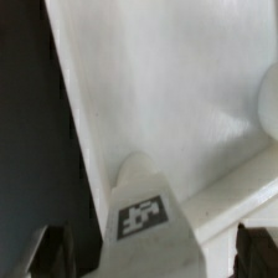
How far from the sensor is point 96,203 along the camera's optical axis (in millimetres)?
117

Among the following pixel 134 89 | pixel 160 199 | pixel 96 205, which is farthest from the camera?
pixel 134 89

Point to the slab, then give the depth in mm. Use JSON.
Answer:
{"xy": [161, 87], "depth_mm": 139}

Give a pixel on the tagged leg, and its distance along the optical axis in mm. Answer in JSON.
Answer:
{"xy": [143, 211], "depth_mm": 82}

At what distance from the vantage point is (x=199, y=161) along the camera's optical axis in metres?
0.149

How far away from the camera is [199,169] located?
0.493 ft

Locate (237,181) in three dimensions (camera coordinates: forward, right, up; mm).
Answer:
(143, 70, -18)

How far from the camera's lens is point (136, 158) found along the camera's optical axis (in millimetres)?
138

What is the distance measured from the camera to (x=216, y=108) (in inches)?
5.74

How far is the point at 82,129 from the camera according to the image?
0.365ft

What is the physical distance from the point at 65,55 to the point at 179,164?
8.9 cm

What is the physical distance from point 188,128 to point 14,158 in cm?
12.4

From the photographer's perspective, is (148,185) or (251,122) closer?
(148,185)

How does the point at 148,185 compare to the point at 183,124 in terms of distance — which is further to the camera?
the point at 183,124

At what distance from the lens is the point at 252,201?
13.0 cm

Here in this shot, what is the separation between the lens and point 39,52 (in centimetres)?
13.0

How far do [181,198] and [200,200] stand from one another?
0.045 ft

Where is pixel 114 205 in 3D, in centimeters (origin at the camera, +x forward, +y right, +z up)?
(8.5, -1.1, -1.7)

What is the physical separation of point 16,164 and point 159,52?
0.109 meters
